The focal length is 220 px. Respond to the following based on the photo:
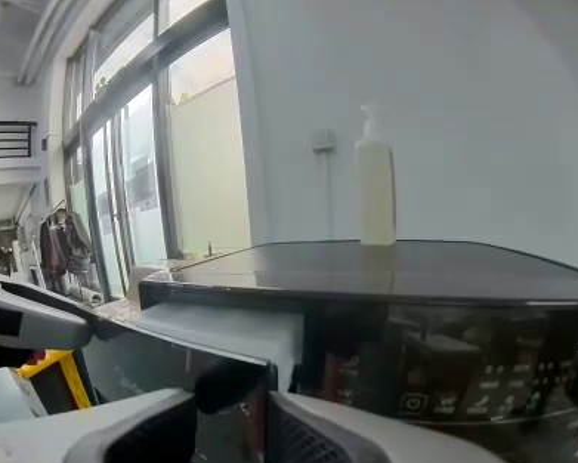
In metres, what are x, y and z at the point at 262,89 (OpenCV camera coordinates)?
(-0.096, -0.682, 1.030)

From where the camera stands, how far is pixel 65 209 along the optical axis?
6.290 feet

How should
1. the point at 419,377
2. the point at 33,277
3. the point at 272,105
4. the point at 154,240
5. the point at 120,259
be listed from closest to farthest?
the point at 419,377, the point at 272,105, the point at 154,240, the point at 120,259, the point at 33,277

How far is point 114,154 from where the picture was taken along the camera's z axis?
1.904m

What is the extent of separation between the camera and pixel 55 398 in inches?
14.99

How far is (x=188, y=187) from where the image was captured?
1608mm

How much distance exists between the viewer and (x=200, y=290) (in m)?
0.170

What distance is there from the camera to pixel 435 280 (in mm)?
166

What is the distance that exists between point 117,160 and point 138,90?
0.726 m

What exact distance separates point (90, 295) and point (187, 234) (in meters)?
1.884

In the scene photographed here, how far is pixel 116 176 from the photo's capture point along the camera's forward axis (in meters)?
1.917

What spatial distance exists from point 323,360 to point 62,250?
319.2cm

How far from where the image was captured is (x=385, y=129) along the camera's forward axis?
0.862 m

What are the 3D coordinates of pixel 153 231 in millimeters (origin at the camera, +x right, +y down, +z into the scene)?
(-1220, -45, 1806)

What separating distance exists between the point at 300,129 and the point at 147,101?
169.5cm

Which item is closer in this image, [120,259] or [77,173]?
[120,259]

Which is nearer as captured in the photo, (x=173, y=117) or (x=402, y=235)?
(x=402, y=235)
